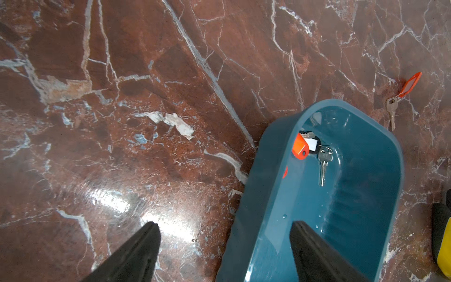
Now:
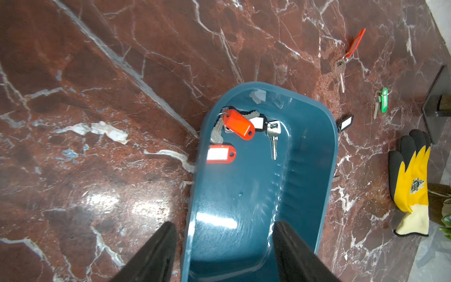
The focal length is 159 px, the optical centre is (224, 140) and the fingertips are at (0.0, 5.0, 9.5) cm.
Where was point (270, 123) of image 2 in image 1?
[323, 147]
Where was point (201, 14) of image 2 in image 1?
[277, 34]
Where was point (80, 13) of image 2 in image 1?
[181, 15]
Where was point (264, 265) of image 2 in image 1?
out of view
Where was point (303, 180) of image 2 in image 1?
[352, 213]
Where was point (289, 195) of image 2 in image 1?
[334, 229]
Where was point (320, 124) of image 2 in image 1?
[383, 154]
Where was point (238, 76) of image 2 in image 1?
[299, 96]
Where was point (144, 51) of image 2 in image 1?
[224, 57]
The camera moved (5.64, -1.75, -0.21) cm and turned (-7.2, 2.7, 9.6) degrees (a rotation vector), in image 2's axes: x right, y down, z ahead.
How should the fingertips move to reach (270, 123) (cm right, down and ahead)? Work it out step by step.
Match in image 1: (323, 147)
Lens distortion: small
With the camera's turn undone = (323, 147) rotated by (7.2, -2.7, -9.6) degrees = (312, 111)
Shift in x = 312 - 270 = 42 px
Pixels from centre = 312 - 224 = 88 px
Depth = (focal length · move right - pixels from centre · move ahead) / shift = (159 · 5.64 - 88 · (-0.21)) / 42 = (896.76 - (-18.48)) / 42 = 915.24 / 42 = 21.8 cm
Right of the camera = (x - centre x) · depth / focal length = (270 - 224) · 21.8 / 159 = 6.3 cm
Down from the camera = (y - centre y) · depth / focal length = (123 - 140) · 21.8 / 159 = -2.3 cm
From the fingertips = (right, down, depth) - fingertips = (6.3, -2.3, 21.8) - (0.0, 5.0, 9.5) = (6.3, -7.3, 12.3) cm
Between the fingers? no
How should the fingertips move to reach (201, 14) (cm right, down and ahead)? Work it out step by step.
Match in image 1: (277, 34)
Lens distortion: small
With the camera's turn undone = (277, 34) rotated by (7.2, -2.7, -9.6) degrees = (252, -4)
Shift in x = 252 - 201 = 51 px
Pixels from centre = 252 - 224 = 28 px
Depth = (focal length · move right - pixels from centre · move ahead) / shift = (159 · 5.64 - 28 · (-0.21)) / 51 = (896.76 - (-5.88)) / 51 = 902.64 / 51 = 17.7 cm
Right of the camera ≈ -2.5 cm
Down from the camera ≈ -13.2 cm
From the fingertips = (right, down, depth) - fingertips = (-2.5, -13.2, 17.7) - (0.0, 5.0, 9.5) = (-2.5, -18.2, 8.2) cm
Between the fingers? no
